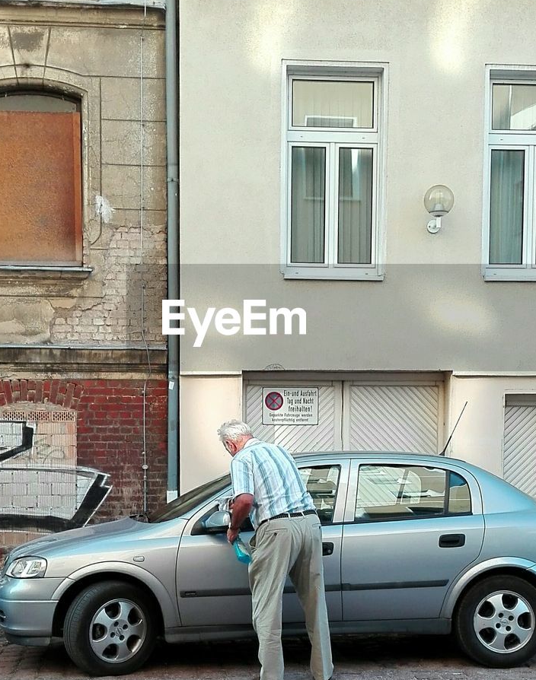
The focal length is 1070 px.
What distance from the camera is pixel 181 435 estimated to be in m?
11.1

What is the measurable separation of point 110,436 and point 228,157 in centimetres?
316

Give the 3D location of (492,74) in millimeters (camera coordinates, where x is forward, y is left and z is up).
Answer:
(11514, -2423, 2859)

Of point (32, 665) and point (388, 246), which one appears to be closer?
point (32, 665)

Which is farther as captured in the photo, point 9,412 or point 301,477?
point 9,412

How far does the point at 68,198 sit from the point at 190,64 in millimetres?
1914

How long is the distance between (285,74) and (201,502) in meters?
5.37

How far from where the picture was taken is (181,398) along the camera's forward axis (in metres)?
11.1

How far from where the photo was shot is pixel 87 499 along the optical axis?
11088 mm

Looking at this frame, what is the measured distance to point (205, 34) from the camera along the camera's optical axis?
36.1 feet

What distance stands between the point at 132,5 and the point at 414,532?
6480mm

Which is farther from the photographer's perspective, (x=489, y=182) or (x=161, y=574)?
(x=489, y=182)

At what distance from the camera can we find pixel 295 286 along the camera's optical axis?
36.8 feet

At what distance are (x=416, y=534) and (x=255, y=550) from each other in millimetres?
1242

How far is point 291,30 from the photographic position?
1112 centimetres

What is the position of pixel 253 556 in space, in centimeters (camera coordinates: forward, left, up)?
(691, 10, -139)

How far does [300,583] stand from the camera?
6.98 metres

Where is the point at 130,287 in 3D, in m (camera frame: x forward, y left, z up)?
(11.20, 1.45, 0.55)

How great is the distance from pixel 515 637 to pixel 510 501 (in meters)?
0.93

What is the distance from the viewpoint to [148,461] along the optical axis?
11.2 meters

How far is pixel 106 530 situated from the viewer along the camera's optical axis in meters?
7.70
